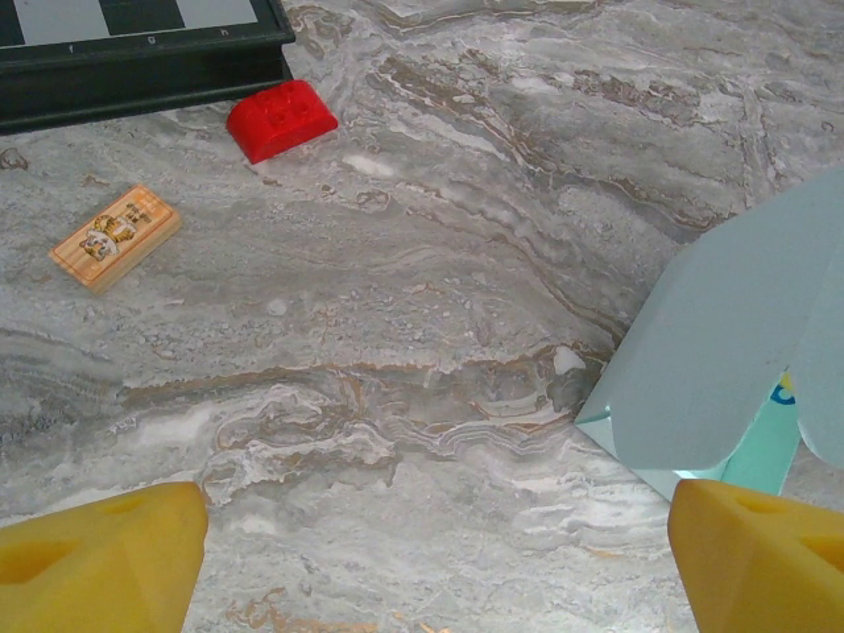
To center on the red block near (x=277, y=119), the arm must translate left.
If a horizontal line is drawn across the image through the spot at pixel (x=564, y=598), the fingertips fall above it.
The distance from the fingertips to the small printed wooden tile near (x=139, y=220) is 10.2 in.
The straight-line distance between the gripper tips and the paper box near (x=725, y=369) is 6.9 in.
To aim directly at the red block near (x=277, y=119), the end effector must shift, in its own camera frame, up.
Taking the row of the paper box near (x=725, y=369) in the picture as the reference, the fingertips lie below it.
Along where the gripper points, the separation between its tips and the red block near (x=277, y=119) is 10.5 in.
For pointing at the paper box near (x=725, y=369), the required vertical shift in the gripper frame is down.
